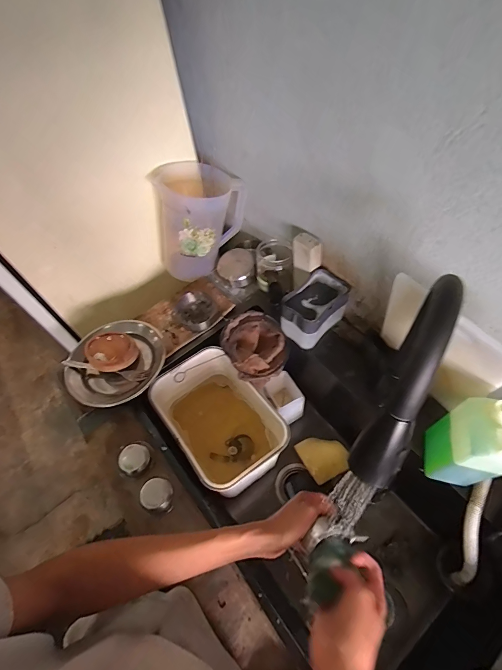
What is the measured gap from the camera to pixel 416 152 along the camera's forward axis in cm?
43.5

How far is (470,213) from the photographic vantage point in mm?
430

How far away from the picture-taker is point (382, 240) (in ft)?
1.870

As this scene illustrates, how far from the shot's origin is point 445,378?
1.883 feet

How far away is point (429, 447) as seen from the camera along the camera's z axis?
0.606 m

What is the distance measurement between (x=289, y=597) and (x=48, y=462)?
148.6 cm

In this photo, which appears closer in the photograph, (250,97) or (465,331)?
(465,331)

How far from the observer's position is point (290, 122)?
23.82 inches

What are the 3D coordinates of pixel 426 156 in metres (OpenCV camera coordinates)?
(0.221, -0.225, 0.429)

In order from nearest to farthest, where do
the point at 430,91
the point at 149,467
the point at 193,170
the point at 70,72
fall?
1. the point at 430,91
2. the point at 70,72
3. the point at 149,467
4. the point at 193,170

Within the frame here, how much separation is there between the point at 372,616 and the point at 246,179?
2.691 feet

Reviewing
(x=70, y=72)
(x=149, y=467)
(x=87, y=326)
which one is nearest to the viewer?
(x=70, y=72)

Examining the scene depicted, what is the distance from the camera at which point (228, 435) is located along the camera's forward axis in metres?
0.855

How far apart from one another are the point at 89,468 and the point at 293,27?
1.827 metres

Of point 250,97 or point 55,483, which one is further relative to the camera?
point 55,483

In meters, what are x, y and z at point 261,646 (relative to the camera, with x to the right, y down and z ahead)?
(0.015, 0.452, 0.494)

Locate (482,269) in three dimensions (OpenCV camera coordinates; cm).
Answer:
(31.3, -8.9, 46.0)

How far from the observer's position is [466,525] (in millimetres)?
562

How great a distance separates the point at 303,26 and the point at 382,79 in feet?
0.504

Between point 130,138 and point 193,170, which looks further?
point 193,170

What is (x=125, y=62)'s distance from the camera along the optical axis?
55.8cm

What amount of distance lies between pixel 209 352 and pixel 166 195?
0.397m

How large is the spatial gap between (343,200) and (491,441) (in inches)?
17.08
